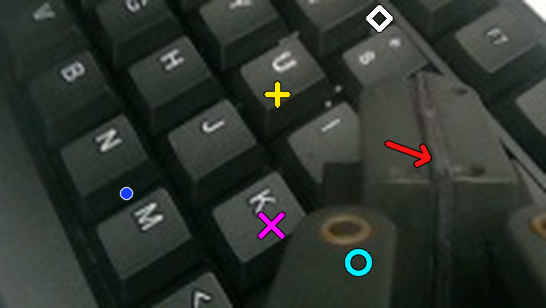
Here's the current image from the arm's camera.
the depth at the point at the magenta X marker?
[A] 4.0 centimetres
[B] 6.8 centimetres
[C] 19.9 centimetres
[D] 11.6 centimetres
D
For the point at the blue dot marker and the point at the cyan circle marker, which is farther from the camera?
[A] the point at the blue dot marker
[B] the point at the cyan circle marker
A
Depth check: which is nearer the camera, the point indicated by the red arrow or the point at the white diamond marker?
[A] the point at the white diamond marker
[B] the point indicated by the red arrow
B
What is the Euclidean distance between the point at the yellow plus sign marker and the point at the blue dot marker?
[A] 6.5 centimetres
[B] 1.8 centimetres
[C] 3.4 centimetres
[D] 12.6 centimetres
C
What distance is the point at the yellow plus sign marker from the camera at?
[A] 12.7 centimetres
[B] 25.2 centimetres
A
